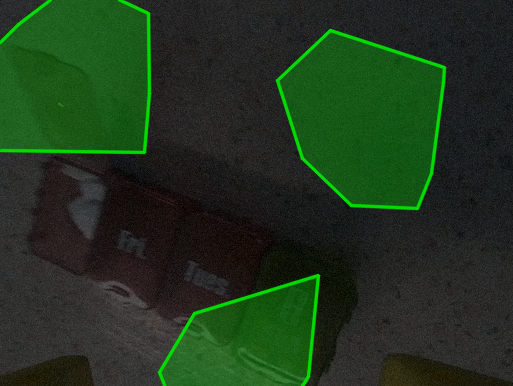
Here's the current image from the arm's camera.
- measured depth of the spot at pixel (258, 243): 130 millimeters
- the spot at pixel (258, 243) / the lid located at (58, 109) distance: 72 millimeters
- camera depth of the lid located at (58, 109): 126 millimeters
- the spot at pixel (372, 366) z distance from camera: 147 millimeters
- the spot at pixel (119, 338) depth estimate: 170 millimeters
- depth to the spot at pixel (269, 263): 128 millimeters
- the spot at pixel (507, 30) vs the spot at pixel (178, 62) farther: the spot at pixel (178, 62)
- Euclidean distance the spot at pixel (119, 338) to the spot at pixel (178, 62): 112 millimeters
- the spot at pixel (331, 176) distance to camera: 146 millimeters
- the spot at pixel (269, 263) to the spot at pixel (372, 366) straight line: 56 millimeters
